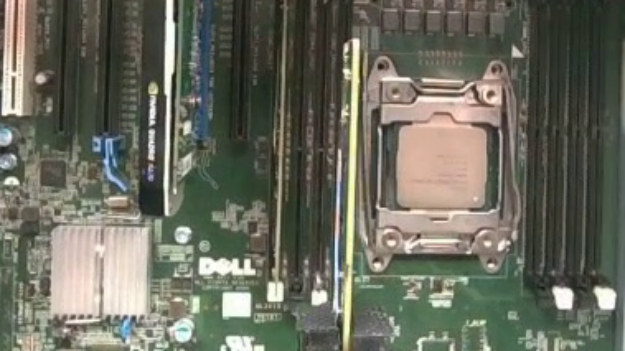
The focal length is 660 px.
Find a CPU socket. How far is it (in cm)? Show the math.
Position in the image: (439, 134)
Edge pixels: (440, 79), (440, 254)
Apparent size = 254 - 79 = 175 px
Physical size ~ 8.3 cm
Depth = focal length * physical size / apparent size = 660 * 8.3 / 175 = 31.3 cm
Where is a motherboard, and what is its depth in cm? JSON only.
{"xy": [289, 91], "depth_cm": 31.1}
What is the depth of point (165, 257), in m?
0.309
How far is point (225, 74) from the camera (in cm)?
31.2
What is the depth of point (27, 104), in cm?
29.7
